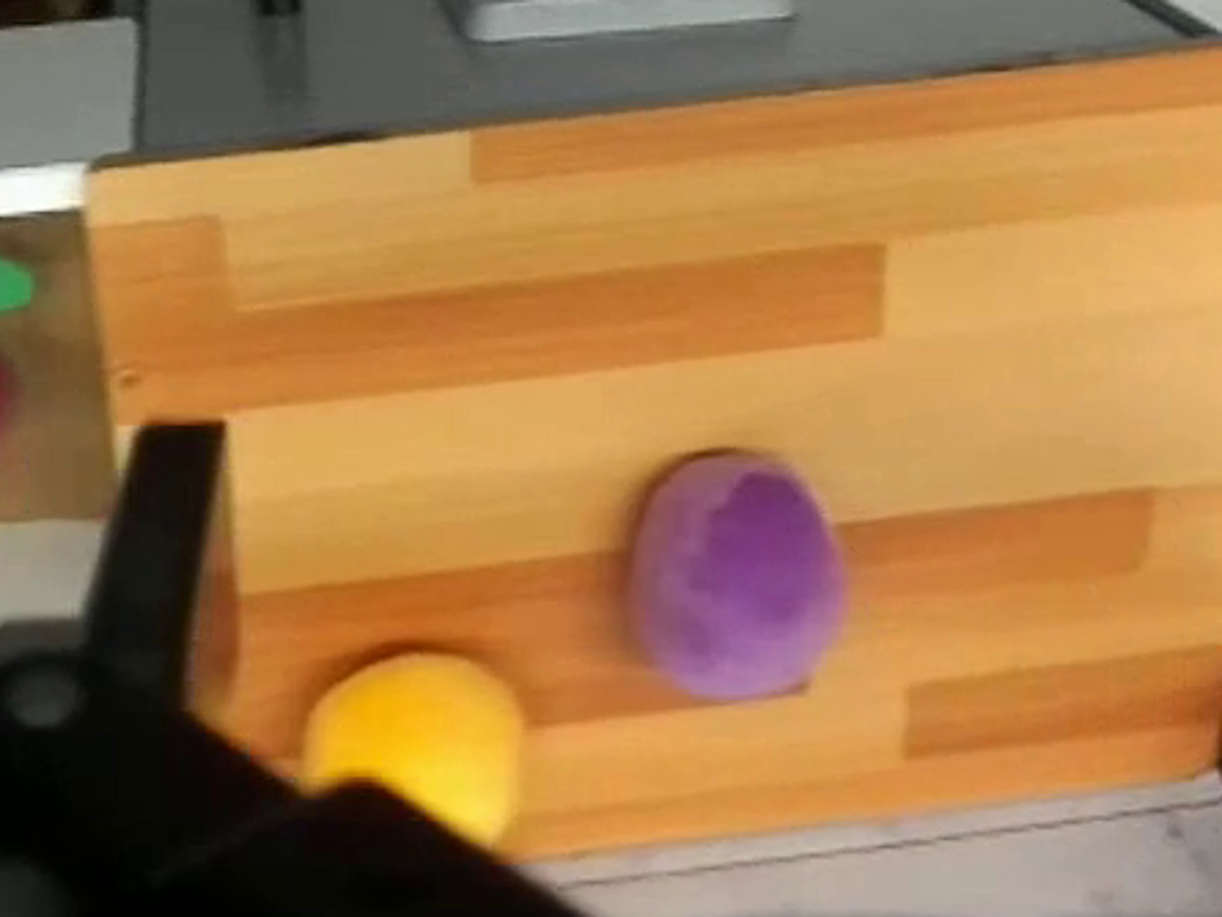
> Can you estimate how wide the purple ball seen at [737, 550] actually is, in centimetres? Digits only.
6.2
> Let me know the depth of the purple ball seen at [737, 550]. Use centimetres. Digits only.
56.9
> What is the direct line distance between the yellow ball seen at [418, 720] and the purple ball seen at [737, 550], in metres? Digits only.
0.104
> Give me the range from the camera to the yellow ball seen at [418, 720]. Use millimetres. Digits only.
581
